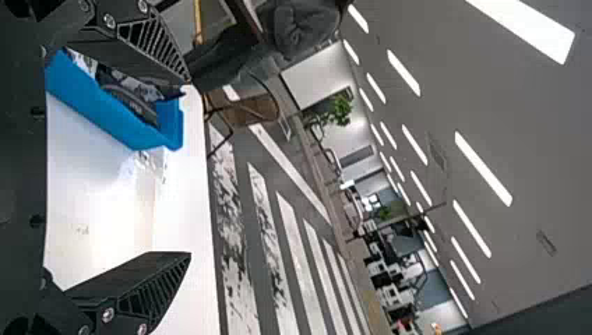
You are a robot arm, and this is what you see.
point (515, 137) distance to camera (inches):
121
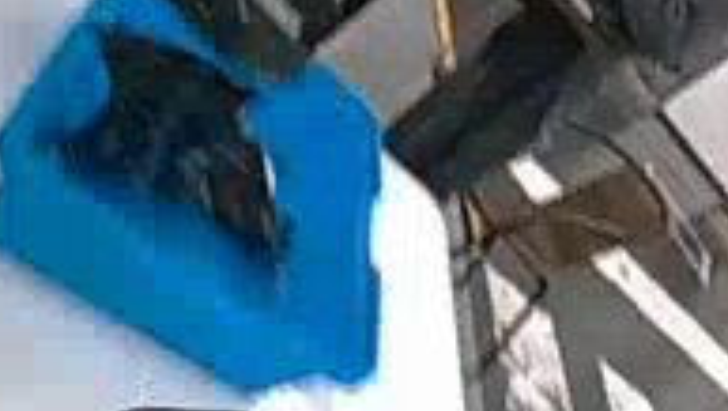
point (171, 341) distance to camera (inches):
19
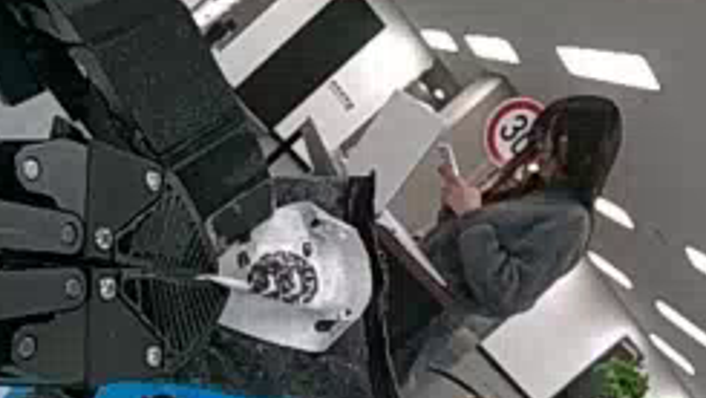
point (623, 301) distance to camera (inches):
220
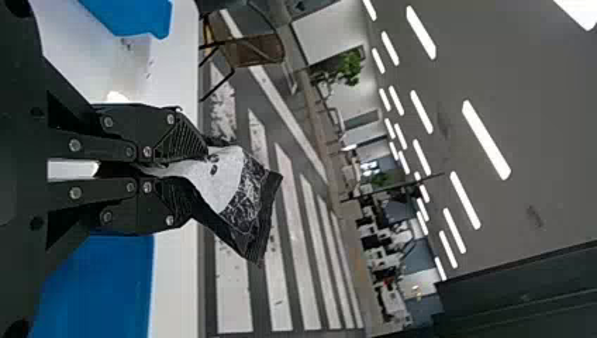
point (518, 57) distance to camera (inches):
114
